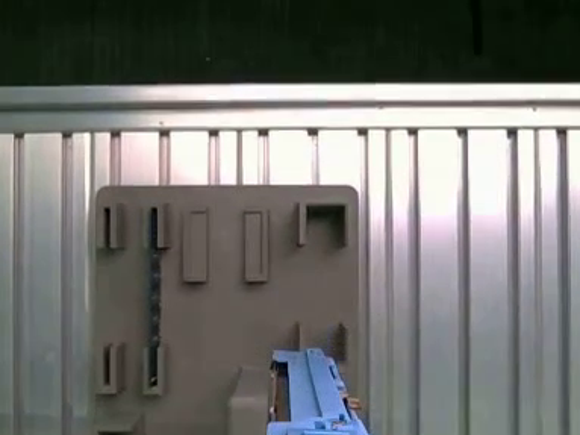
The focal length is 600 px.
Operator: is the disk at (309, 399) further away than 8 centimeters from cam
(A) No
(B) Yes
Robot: (B)
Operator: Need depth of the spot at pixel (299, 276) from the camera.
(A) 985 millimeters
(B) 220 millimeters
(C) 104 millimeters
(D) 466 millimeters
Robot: (D)
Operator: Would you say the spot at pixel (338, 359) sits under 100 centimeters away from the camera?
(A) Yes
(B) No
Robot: (A)
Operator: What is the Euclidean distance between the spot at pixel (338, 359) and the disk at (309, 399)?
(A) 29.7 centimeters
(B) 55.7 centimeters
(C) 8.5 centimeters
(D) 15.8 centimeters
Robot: (A)
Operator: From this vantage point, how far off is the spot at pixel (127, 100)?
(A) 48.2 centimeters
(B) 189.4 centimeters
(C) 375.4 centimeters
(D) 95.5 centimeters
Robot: (A)
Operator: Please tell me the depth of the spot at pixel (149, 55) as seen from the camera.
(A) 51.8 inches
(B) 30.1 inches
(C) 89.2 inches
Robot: (A)
